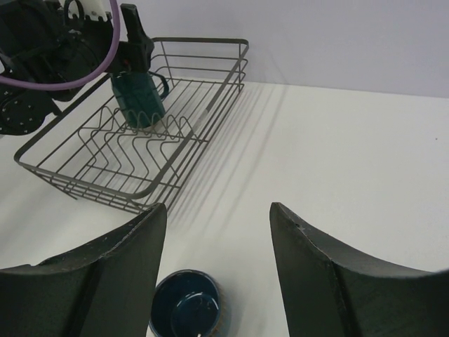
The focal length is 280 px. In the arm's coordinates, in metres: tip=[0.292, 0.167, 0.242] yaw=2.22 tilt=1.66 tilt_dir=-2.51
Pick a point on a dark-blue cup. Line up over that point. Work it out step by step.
Dark-blue cup: at (189, 308)
Spot straight below the gripper: (249, 329)
Offset right in the image ~ -0.070 m
Offset up in the image ~ 0.024 m
Image right, in the arm's axes = (cos(yaw), sin(yaw)) = (cos(2.22), sin(2.22)) = (-0.605, 0.797)
Image up, in the arm's axes = (-sin(yaw), cos(yaw)) = (-0.797, -0.605)
Move = offset right * image right + offset up * image up = -0.070 * (-0.605, 0.797) + 0.024 * (-0.797, -0.605) = (0.023, -0.070) m
New position = tip + move = (0.292, 0.167) + (0.023, -0.070) = (0.315, 0.097) m
Length of the move = sqrt(0.023**2 + (-0.070)**2) = 0.074 m
Lined up already (within 0.02 m)? 0.074 >= 0.02, so no
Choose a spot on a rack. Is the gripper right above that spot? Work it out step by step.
Rack: at (116, 165)
Spot straight below the gripper: (249, 329)
Offset right in the image ~ -0.232 m
Offset up in the image ~ 0.284 m
Image right, in the arm's axes = (cos(yaw), sin(yaw)) = (cos(2.22), sin(2.22)) = (-0.605, 0.797)
Image up, in the arm's axes = (-sin(yaw), cos(yaw)) = (-0.797, -0.605)
Move = offset right * image right + offset up * image up = -0.232 * (-0.605, 0.797) + 0.284 * (-0.797, -0.605) = (-0.086, -0.357) m
New position = tip + move = (0.292, 0.167) + (-0.086, -0.357) = (0.206, -0.190) m
Length of the move = sqrt((-0.086)**2 + (-0.357)**2) = 0.367 m
Lined up (within 0.02 m)? 0.367 >= 0.02, so no
